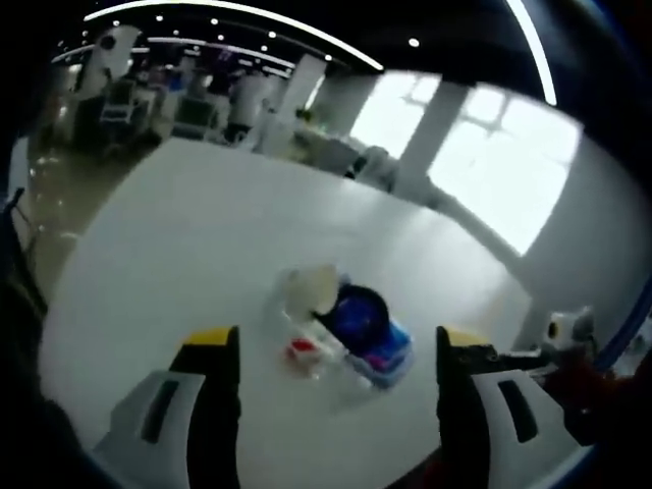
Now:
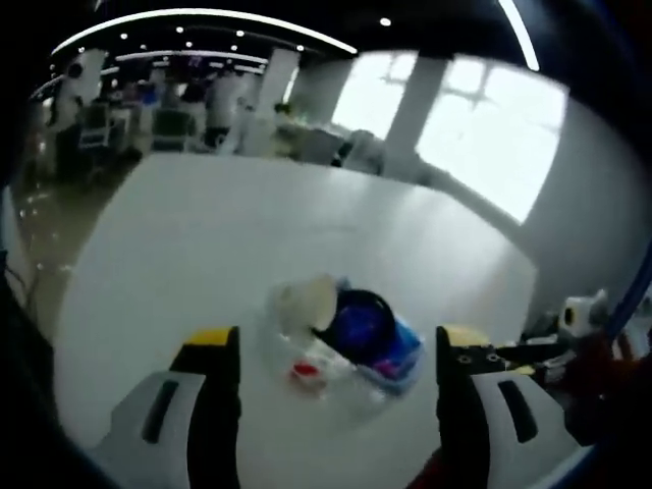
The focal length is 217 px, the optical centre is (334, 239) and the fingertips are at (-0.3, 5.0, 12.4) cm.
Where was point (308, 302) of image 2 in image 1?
[312, 287]
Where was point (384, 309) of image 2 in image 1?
[381, 306]
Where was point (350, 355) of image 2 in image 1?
[345, 343]
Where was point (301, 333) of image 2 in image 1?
[302, 314]
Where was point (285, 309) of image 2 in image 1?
[290, 290]
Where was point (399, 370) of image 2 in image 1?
[389, 364]
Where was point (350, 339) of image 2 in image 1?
[347, 329]
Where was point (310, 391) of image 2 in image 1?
[303, 371]
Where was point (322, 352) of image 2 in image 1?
[320, 336]
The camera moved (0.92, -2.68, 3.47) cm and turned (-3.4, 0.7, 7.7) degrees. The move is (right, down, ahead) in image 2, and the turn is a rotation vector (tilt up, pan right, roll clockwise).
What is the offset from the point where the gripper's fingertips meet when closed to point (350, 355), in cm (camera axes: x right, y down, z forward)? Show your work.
Match in image 1: (345, 343)
Lens distortion: too large to triangulate
Depth ≈ 27.1 cm
Right of the camera ≈ 2.3 cm
Down from the camera ≈ 16.1 cm
From the fingertips = (right, down, depth) - fingertips = (2.3, 16.1, 27.1) - (-0.3, 5.0, 12.4) = (2.6, 11.1, 14.7) cm
Would the fingertips close on that exact spot? no
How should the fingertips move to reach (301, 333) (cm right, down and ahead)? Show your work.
Match in image 1: (302, 314)
Lens distortion: too large to triangulate
Depth ≈ 26.3 cm
Right of the camera ≈ -4.4 cm
Down from the camera ≈ 12.3 cm
From the fingertips = (right, down, depth) - fingertips = (-4.4, 12.3, 26.3) - (-0.3, 5.0, 12.4) = (-4.1, 7.3, 13.9) cm
Would the fingertips close on that exact spot? no
